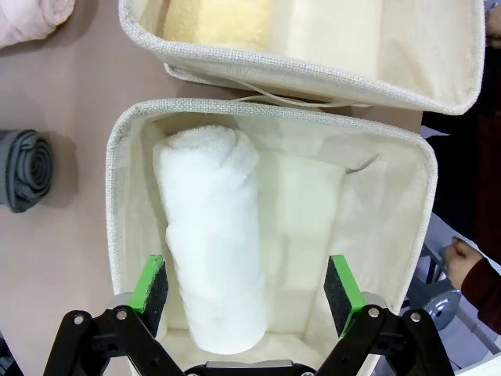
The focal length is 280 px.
Judging by the image, how wide do you think the white towel at (212, 251) is (cm)? No need to be exact. Digits only.

7

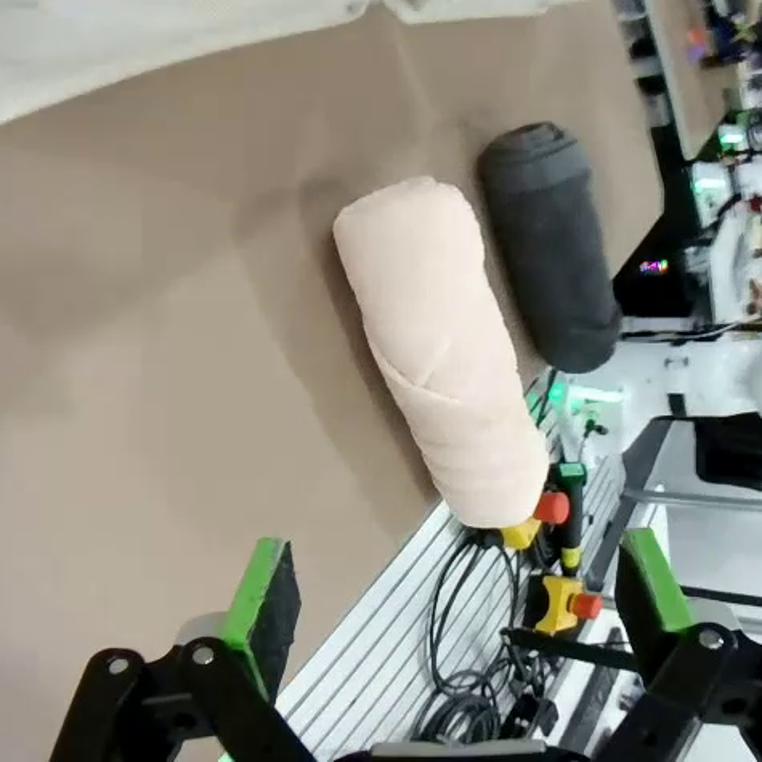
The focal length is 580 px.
Judging by the image, how wide do you think the cream towel at (441, 371) is (cm)? No need to be exact. Digits only.

8

